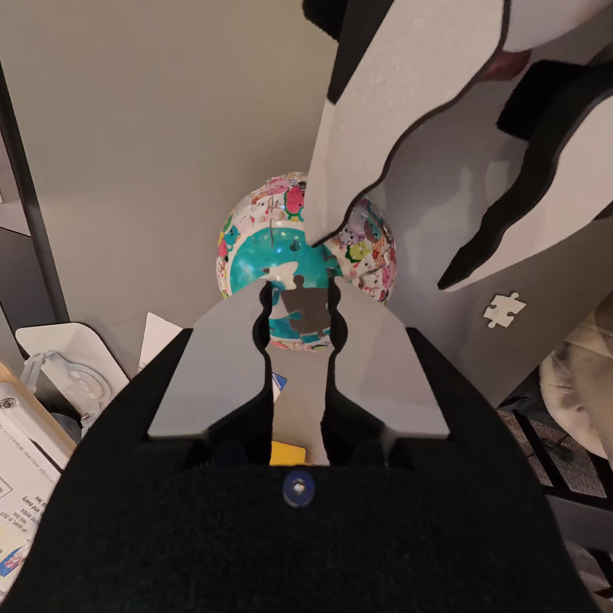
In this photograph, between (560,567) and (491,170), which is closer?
(560,567)

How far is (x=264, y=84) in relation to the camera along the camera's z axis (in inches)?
8.14

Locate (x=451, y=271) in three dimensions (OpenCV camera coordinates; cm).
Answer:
(6.7, -1.7, 12.6)

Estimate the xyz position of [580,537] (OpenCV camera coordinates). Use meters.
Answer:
(0.364, 0.308, 0.372)

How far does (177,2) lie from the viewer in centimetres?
19.1

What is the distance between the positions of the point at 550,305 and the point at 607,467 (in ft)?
1.179

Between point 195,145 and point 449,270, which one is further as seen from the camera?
point 195,145

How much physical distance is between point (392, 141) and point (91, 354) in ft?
1.662

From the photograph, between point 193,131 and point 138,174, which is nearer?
point 193,131

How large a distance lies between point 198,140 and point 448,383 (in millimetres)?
271

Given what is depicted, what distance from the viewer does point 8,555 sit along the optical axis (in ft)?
1.004

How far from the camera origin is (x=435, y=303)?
0.900ft

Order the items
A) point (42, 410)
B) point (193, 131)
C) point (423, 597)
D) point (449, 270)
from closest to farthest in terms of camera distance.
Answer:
1. point (423, 597)
2. point (449, 270)
3. point (193, 131)
4. point (42, 410)

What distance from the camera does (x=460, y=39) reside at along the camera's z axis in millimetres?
61

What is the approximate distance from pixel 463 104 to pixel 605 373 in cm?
27.6

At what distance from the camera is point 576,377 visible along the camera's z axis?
28.8cm

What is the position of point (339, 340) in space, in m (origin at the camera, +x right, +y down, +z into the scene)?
(0.012, 0.013, 0.104)

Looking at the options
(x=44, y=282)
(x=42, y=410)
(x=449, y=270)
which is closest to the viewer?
(x=449, y=270)

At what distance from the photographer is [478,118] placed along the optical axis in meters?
0.195

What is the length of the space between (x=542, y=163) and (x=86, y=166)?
1.187 ft

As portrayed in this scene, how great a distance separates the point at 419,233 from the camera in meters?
0.243

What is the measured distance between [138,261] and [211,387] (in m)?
0.307

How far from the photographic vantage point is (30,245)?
1.086 ft
